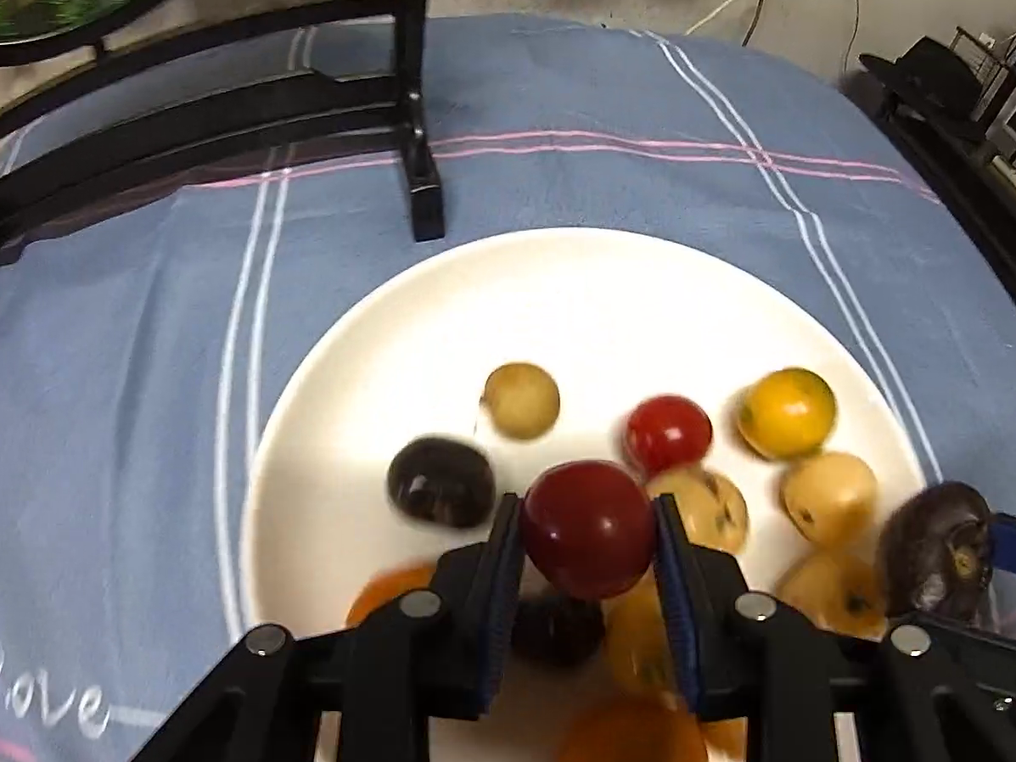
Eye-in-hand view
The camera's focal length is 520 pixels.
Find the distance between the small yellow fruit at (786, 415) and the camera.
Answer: 0.189 metres
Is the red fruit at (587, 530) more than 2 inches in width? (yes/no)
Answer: No
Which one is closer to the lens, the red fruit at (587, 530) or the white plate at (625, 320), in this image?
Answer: The red fruit
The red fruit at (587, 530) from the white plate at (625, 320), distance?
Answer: 0.133 metres
